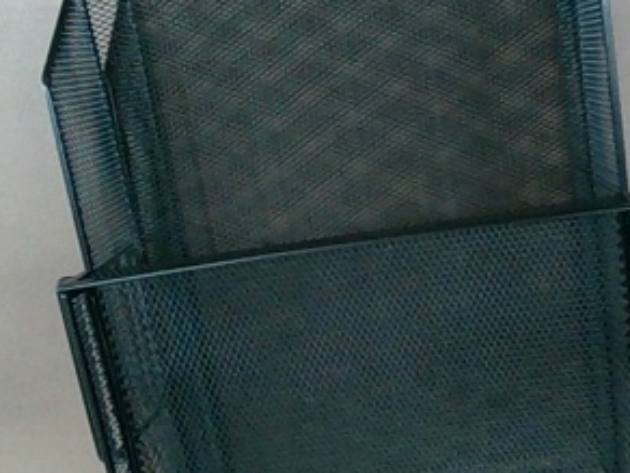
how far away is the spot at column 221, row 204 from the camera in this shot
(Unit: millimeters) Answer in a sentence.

The camera sees the spot at column 221, row 204 at a depth of 502 mm.

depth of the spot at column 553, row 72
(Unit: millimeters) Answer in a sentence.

From the viewpoint of this photo, the spot at column 553, row 72 is 463 mm away.

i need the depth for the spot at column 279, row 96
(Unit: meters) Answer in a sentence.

Relative to the camera, the spot at column 279, row 96 sits at a depth of 0.48 m.

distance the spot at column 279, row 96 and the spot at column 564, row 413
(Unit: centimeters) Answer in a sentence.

Between the spot at column 279, row 96 and the spot at column 564, row 413, the distance is 26 cm.

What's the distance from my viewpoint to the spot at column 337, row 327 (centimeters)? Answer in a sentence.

Along the camera's viewing axis, the spot at column 337, row 327 is 51 cm out.

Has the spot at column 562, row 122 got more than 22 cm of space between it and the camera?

Yes.

